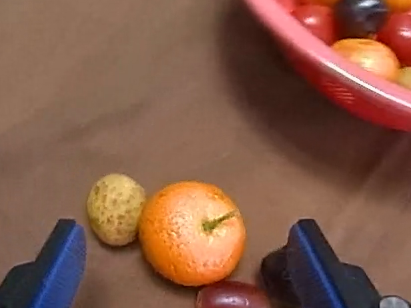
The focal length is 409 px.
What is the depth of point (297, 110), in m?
0.20
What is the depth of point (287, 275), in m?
0.14
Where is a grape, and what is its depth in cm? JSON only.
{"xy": [231, 303], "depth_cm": 13.5}
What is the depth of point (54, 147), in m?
0.19
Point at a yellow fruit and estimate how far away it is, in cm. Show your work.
Pixel: (115, 207)
Opposite edges: (104, 244), (123, 173)
Size in the image = sqrt((123 - 104)**2 + (244 - 173)**2) = 73 px
Physical size ~ 2.9 cm
Distance = focal length * physical size / size in the image = 409 * 2.9 / 73 = 16.2 cm
